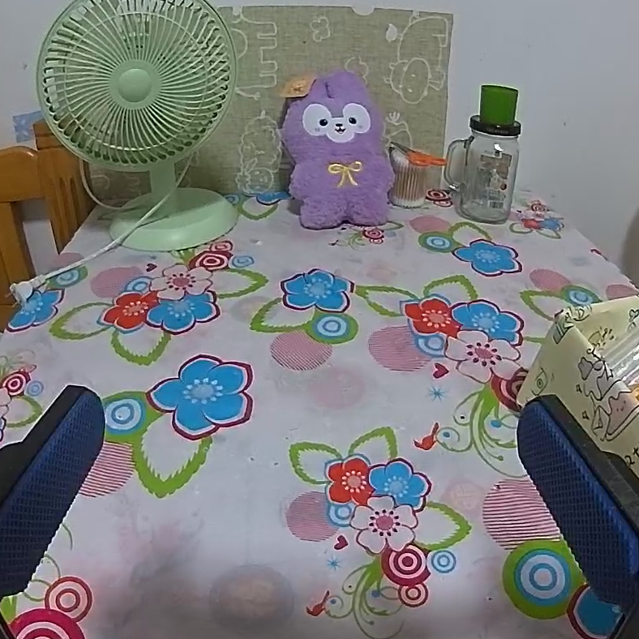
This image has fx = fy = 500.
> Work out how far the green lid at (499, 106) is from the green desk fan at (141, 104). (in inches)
17.4
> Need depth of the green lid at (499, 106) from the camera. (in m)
0.606
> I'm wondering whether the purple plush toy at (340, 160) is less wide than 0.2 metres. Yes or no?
yes
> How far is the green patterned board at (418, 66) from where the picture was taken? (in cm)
70.7
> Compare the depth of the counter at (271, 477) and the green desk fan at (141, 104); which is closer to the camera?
counter
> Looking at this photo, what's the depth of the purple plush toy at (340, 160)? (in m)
0.630
